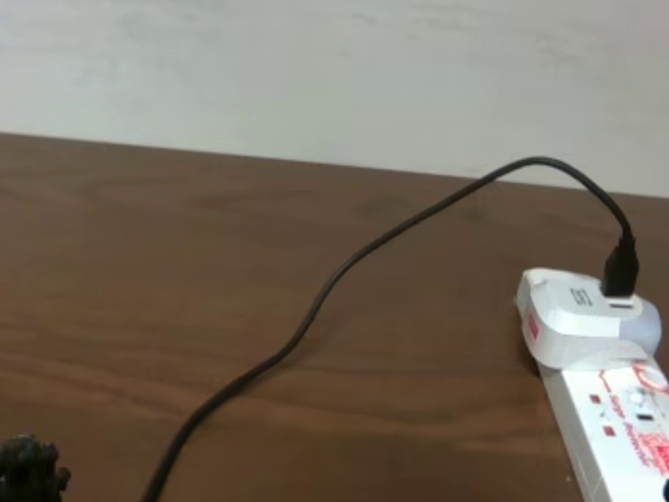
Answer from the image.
Range to the white adapter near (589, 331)? Roughly is fine.
Answer: 327 mm
In which lateral direction, left or right, does the white adapter sit relative to the gripper?
Answer: Right
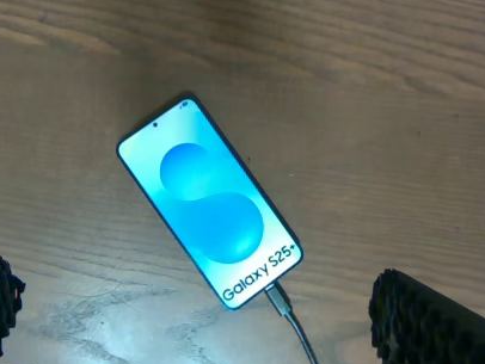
Range to the phone? Roughly is fine.
Answer: 299 mm
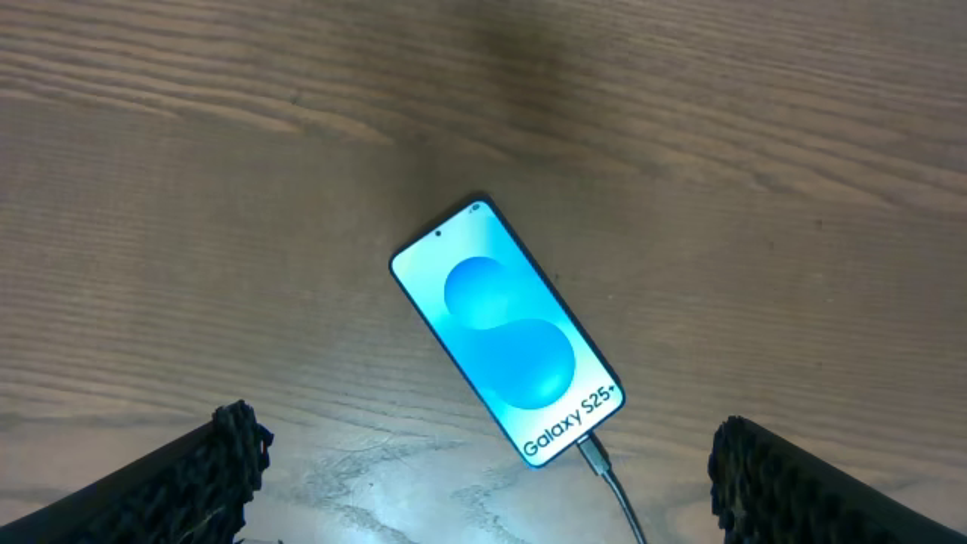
Range to the phone? Roughly is fine.
Answer: 299 mm
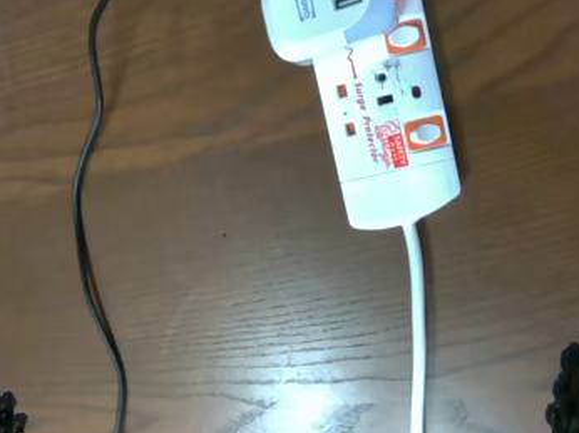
Range to the narrow white power strip near (350, 30)? Roughly is fine.
Answer: 274 mm
